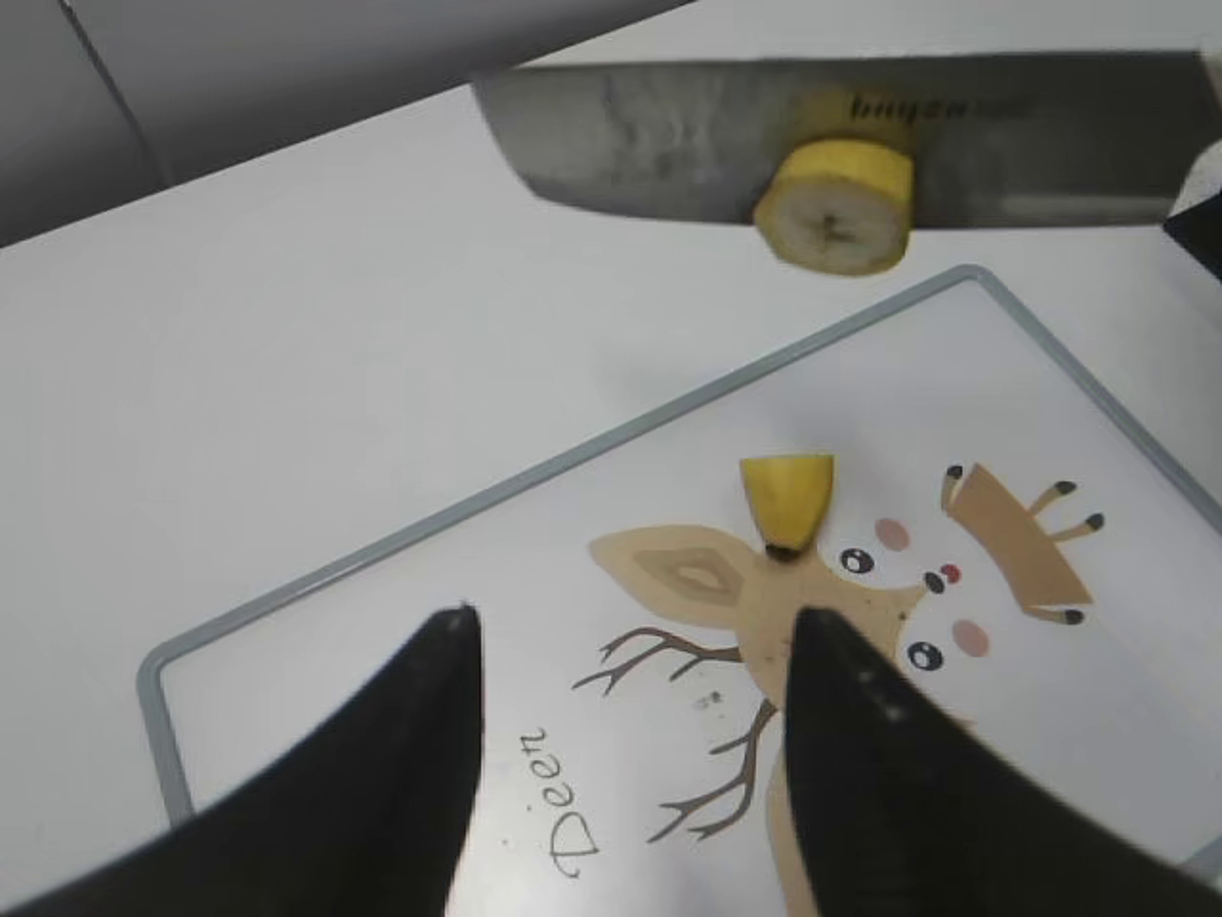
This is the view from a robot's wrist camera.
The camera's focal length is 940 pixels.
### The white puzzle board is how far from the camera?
0.306 m

